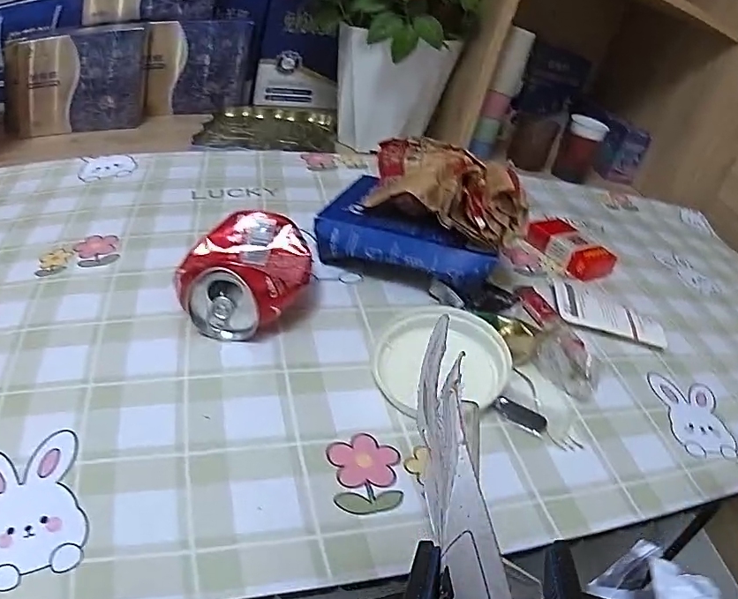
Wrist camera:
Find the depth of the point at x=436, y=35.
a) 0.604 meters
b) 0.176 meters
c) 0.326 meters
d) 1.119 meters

a) 0.604 meters

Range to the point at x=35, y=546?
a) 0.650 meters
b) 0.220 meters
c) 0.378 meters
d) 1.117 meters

b) 0.220 meters

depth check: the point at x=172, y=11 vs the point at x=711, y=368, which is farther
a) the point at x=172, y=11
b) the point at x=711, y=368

a) the point at x=172, y=11

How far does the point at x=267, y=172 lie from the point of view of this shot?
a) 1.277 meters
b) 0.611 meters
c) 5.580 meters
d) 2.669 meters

b) 0.611 meters

